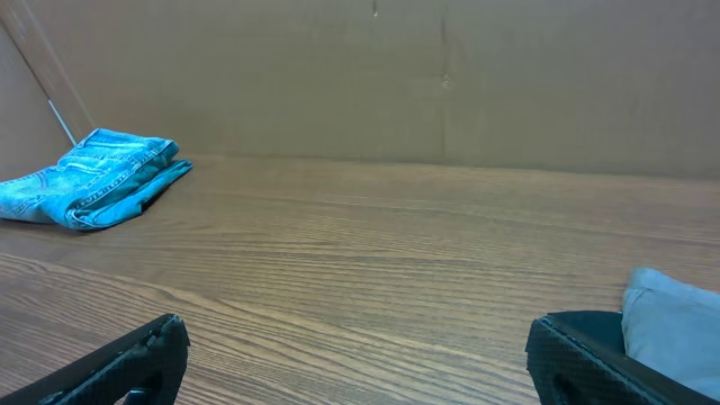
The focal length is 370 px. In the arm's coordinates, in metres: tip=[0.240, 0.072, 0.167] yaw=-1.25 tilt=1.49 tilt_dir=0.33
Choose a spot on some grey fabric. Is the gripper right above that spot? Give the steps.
Grey fabric: pixel (671, 309)
Where the gripper would land: below the image
Offset right in the image ≈ 0.224 m
Offset up in the image ≈ 0.134 m
Image right, in the arm's axes = (cos(yaw), sin(yaw)) = (cos(-1.25), sin(-1.25)) = (0.315, -0.949)
Image up, in the arm's axes = (-sin(yaw), cos(yaw)) = (0.949, 0.315)
Move = offset right × image right + offset up × image up = 0.224 × (0.315, -0.949) + 0.134 × (0.949, 0.315) = (0.198, -0.170) m
Goal = tip + move = (0.240, 0.072) + (0.198, -0.170) = (0.438, -0.098) m
Distance to move = √(0.198² + (-0.170)²) = 0.261 m
Lined up (within 0.02 m)? 0.261 ≥ 0.02, so no
